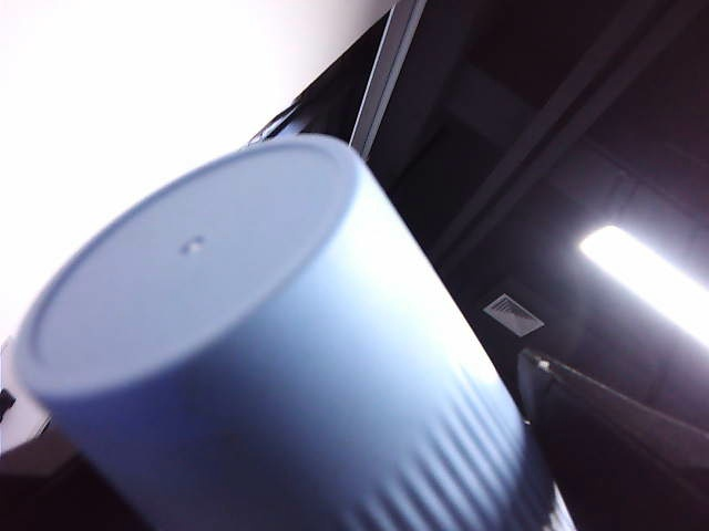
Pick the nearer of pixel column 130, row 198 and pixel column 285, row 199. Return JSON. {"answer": "pixel column 285, row 199"}
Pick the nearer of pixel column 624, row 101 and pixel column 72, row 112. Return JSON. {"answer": "pixel column 72, row 112"}
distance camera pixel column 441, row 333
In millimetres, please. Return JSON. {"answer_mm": 68}
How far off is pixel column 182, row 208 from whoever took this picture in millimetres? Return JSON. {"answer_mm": 73}
